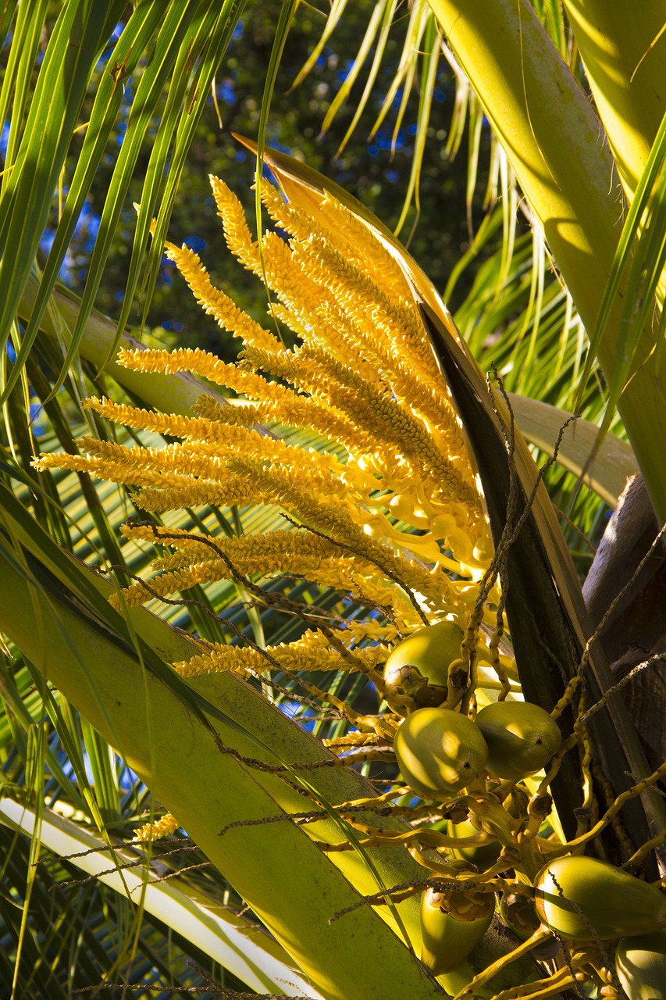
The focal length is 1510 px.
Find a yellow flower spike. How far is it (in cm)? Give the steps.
Position in the image: (218, 299)
Endpoints: (165, 244), (268, 348)
Size in pixels = sqrt((268 - 165)^2 + (348 - 244)^2) = 146 px
Actual size: about 15.3 cm
Depth = focal length * actual size / size in pixels = 1510 * 15.3 / 146 = 158.2 cm
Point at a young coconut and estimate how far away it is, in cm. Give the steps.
Position in the image: (423, 664)
Endpoints: (390, 703), (454, 622)
Size in pixels = sqrt((454 - 390)^2 + (703 - 622)^2) = 103 px
Actual size: about 9.8 cm
Depth = focal length * actual size / size in pixels = 1510 * 9.8 / 103 = 143.7 cm
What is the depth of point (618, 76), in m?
1.549
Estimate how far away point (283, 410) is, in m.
1.568
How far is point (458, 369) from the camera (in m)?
1.531
